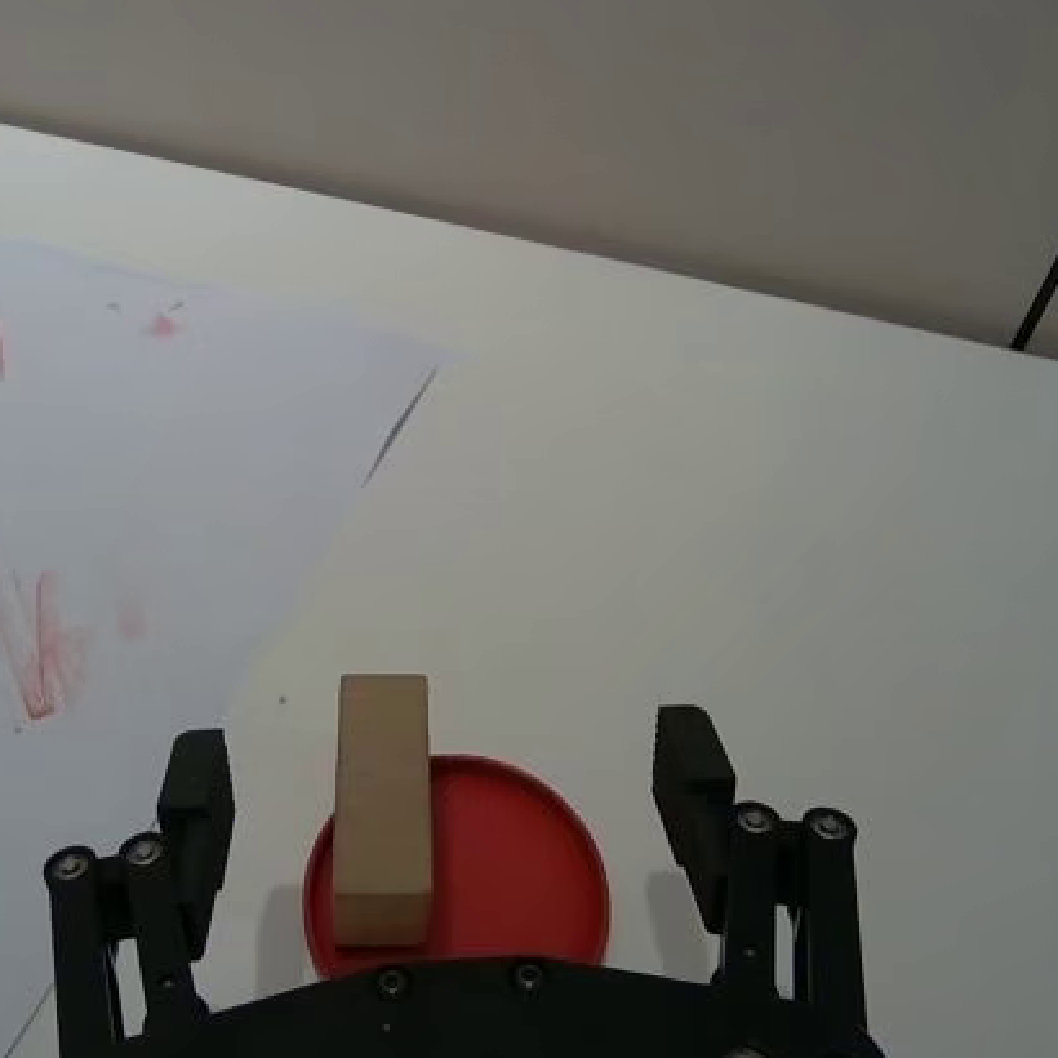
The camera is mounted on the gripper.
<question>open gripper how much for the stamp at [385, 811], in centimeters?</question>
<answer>1.9</answer>
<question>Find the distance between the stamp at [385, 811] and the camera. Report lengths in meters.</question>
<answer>0.200</answer>
